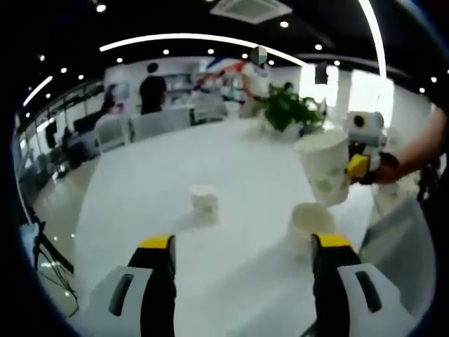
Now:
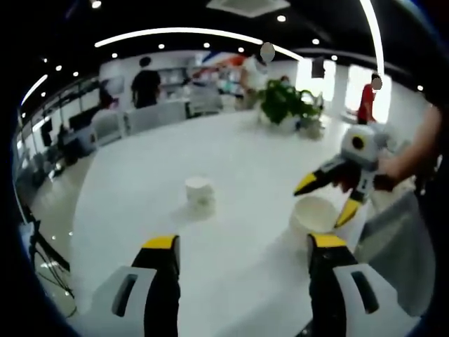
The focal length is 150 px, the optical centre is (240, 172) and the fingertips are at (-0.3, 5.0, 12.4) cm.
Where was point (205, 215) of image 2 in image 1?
[209, 222]
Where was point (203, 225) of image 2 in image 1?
[206, 231]
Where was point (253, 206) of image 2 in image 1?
[255, 213]
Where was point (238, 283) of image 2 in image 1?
[239, 287]
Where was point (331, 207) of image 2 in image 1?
[330, 212]
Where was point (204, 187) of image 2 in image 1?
[208, 195]
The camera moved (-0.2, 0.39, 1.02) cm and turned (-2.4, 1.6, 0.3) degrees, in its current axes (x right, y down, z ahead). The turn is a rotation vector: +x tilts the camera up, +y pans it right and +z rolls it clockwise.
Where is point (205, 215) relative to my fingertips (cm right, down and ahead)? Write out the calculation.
Match in image 1: (209, 222)
Lens distortion: small
With the camera's turn undone = (209, 222) rotated by (2.4, -1.6, -0.3) degrees = (205, 216)
Shift in y = 216 - 215 = 1 px, too small to triangulate
Estimated depth ≈ 31.1 cm
Right of the camera ≈ -7.6 cm
Down from the camera ≈ 9.3 cm
Offset = (right, down, depth) - fingertips = (-7.6, 9.3, 31.1) - (-0.3, 5.0, 12.4) = (-7.3, 4.3, 18.7) cm
Between the fingers? no
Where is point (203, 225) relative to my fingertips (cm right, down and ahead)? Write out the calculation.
Match in image 1: (206, 231)
Lens distortion: small
With the camera's turn undone = (206, 231) rotated by (2.4, -1.6, -0.3) degrees = (202, 224)
Shift in x = 202 - 203 = -1 px, too small to triangulate
Estimated depth ≈ 29.8 cm
Right of the camera ≈ -7.9 cm
Down from the camera ≈ 11.1 cm
Offset = (right, down, depth) - fingertips = (-7.9, 11.1, 29.8) - (-0.3, 5.0, 12.4) = (-7.6, 6.1, 17.4) cm
Between the fingers? no
